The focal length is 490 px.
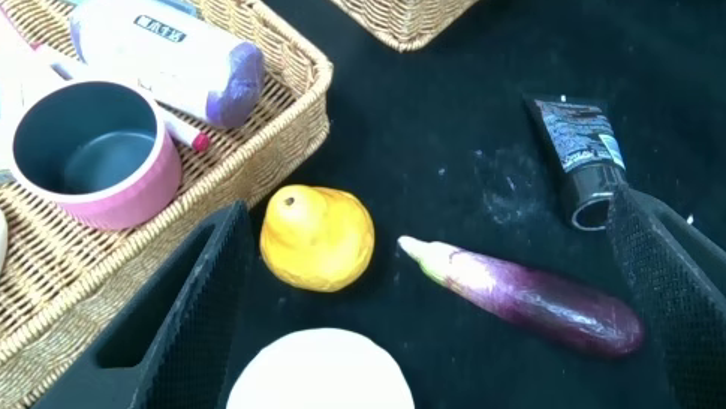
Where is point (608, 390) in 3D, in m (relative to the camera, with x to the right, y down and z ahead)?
(0.167, 0.126, 0.313)

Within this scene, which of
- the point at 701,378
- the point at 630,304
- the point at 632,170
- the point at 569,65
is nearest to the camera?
the point at 701,378

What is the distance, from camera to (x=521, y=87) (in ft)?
1.39

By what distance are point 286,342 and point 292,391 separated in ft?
0.09

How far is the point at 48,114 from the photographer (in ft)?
1.03

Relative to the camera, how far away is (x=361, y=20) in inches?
17.08

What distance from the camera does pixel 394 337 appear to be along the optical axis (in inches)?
12.64

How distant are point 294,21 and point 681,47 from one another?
0.37m

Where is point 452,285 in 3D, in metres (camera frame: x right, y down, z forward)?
(0.061, 0.055, 0.322)

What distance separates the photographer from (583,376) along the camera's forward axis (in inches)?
12.45

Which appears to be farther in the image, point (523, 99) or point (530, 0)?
point (530, 0)

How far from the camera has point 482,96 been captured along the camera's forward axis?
16.35 inches

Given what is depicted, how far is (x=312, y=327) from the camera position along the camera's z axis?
0.32 m

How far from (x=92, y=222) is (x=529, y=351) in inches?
11.77

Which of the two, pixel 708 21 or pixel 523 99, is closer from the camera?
pixel 523 99

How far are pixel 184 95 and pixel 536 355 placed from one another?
11.66 inches

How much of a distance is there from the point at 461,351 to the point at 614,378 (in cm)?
10.8

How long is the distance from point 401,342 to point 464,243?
0.288 ft

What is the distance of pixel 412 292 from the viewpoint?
0.34m

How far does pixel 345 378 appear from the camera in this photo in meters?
0.28

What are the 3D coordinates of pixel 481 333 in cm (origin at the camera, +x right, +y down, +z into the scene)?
(8.2, 8.9, 32.5)

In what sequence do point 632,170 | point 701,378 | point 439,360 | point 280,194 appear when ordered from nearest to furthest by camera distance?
point 701,378
point 280,194
point 439,360
point 632,170

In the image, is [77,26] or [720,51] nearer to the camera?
[77,26]
